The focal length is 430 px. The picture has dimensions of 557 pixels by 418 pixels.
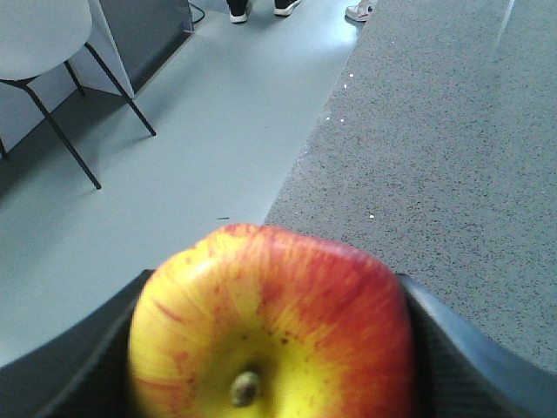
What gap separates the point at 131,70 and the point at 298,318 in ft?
7.48

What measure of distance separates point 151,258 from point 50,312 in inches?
14.31

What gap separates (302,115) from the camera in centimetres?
201.5

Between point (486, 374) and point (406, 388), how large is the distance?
2.1 cm

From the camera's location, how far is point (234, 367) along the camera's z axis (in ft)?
0.29

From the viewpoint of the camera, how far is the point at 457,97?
0.71m

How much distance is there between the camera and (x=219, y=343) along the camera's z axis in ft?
0.29

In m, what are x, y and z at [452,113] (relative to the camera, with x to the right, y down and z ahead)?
(0.278, -0.130, 0.685)

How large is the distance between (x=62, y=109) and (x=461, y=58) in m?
1.94

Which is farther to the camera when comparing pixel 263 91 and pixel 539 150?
pixel 263 91

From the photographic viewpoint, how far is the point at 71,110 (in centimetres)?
212.3

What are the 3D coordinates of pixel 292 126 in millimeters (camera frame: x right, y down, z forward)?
(70, -316, 1972)

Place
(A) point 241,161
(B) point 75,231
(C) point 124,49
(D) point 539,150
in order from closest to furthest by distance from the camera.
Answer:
(D) point 539,150 → (B) point 75,231 → (A) point 241,161 → (C) point 124,49

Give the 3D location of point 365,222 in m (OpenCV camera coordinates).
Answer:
(0.115, 0.035, 0.557)

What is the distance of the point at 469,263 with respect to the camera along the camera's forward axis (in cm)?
51.3

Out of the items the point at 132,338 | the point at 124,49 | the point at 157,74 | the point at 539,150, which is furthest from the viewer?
the point at 157,74

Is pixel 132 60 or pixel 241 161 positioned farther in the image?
pixel 132 60

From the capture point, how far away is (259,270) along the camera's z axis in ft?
0.29

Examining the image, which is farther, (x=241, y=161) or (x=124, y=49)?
(x=124, y=49)

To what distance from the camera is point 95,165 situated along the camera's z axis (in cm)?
187.5

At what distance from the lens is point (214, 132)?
1.97 meters

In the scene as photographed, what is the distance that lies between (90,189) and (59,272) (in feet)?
1.27

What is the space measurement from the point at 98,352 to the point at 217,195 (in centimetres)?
166.8
